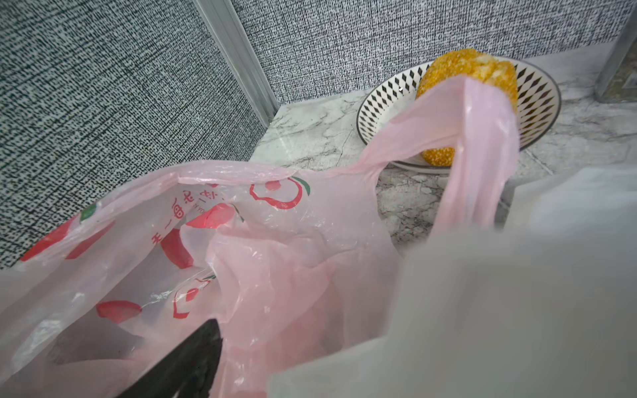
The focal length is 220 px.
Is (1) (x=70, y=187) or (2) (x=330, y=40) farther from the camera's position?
(2) (x=330, y=40)

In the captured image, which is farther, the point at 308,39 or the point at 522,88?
the point at 308,39

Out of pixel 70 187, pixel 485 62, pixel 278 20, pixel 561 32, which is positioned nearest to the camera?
pixel 485 62

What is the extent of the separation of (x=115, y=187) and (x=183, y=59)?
0.219 meters

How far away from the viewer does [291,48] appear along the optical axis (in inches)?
17.36

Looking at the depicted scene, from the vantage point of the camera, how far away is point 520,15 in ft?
1.068

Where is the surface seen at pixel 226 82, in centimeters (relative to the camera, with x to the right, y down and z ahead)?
(-19.4, -22.0, 43.4)

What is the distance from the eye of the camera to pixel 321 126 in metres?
0.378

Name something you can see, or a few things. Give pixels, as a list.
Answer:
- thin translucent pink bag (275, 262)

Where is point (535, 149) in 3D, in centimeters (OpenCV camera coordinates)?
(21.8, -5.2, 23.1)

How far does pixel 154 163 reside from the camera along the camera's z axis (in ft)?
1.071

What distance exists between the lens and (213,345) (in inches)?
3.33

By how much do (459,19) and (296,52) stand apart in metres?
0.285

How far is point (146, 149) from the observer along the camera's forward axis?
0.318 meters

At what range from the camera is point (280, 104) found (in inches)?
20.31

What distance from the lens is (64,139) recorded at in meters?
0.247

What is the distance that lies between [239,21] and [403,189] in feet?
1.407

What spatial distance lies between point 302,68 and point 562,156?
1.412ft
